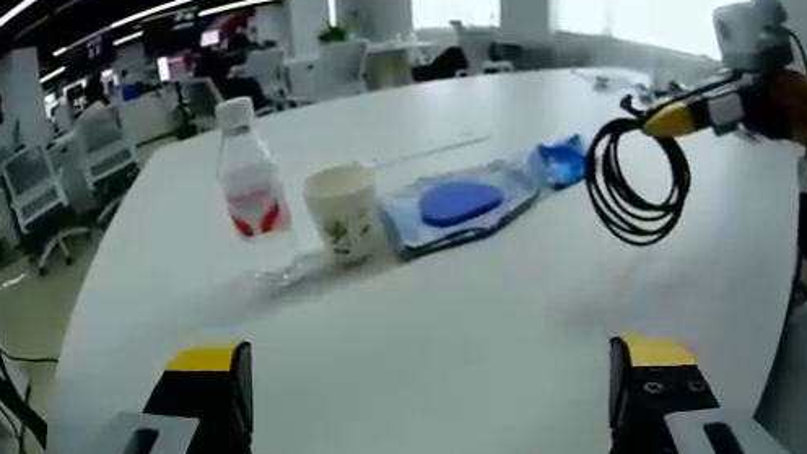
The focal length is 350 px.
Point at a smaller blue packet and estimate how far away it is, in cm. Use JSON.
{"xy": [557, 163], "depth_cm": 49.1}
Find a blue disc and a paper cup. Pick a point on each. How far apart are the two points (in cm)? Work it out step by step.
Blue disc: at (448, 204), depth: about 40.5 cm
Paper cup: at (347, 243), depth: about 32.2 cm
Offset in the image plane: about 10.8 cm
Depth offset = 40.5 - 32.2 = 8.3 cm
Total distance = sqrt(offset in the image plane^2 + depth offset^2) = sqrt(10.8^2 + 8.3^2) = 13.6 cm
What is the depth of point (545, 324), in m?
0.252
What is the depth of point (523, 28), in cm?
281.7
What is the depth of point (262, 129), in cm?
81.7
